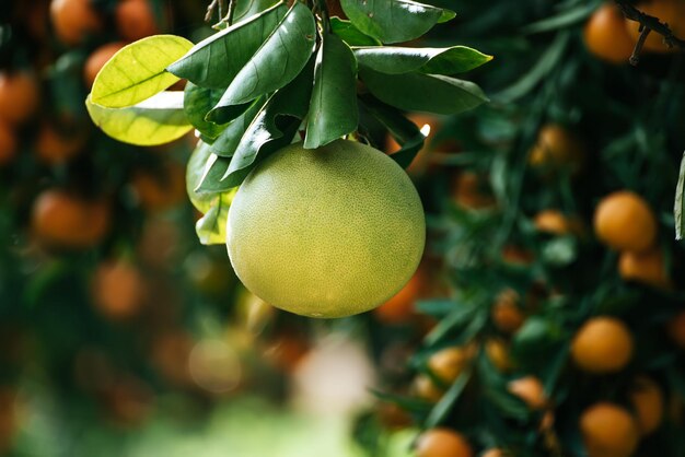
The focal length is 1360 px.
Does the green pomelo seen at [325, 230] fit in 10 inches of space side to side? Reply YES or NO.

YES.

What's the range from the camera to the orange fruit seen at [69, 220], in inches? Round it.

About 59 inches.

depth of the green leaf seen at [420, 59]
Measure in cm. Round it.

About 84 centimetres.

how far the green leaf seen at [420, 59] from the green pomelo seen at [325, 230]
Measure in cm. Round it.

About 12 centimetres.

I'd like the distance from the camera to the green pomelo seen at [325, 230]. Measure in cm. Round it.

About 83 centimetres.

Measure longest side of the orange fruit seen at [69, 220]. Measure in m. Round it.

About 0.09 metres.

